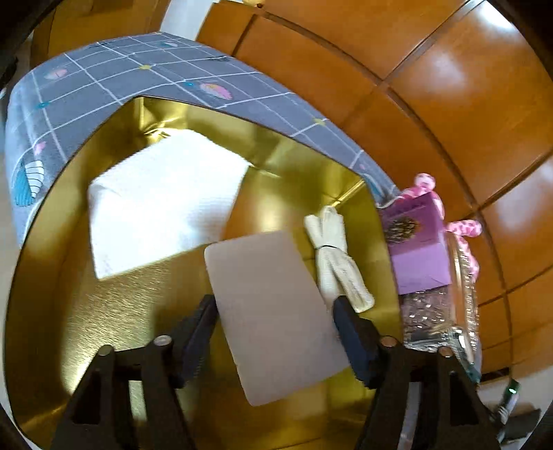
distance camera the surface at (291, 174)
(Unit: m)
0.224
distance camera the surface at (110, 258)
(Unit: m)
0.115
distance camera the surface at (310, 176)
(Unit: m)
0.225
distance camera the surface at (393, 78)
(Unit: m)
0.292
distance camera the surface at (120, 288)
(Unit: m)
0.113
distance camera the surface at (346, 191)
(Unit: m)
0.233
